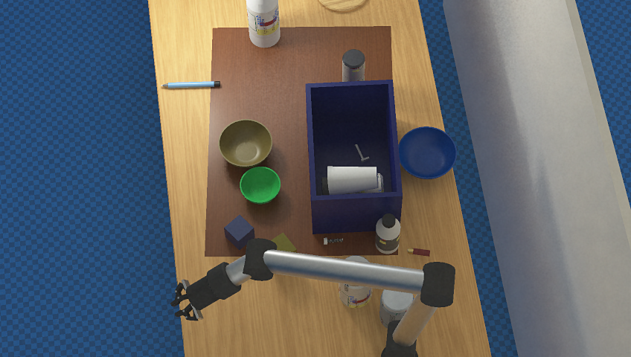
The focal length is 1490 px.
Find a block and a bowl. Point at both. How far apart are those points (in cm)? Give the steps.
Block: pixel (239, 232), depth ≈ 336.3 cm
Bowl: pixel (427, 152), depth ≈ 350.4 cm
Offset in the image plane ≈ 47.2 cm
Depth offset = 350.4 - 336.3 = 14.1 cm
Total distance = sqrt(offset in the image plane^2 + depth offset^2) = sqrt(47.2^2 + 14.1^2) = 49.3 cm
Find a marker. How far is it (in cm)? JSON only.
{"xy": [192, 84], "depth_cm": 358.9}
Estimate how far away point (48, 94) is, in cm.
453.1
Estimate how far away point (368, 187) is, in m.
3.321
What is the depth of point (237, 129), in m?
3.516
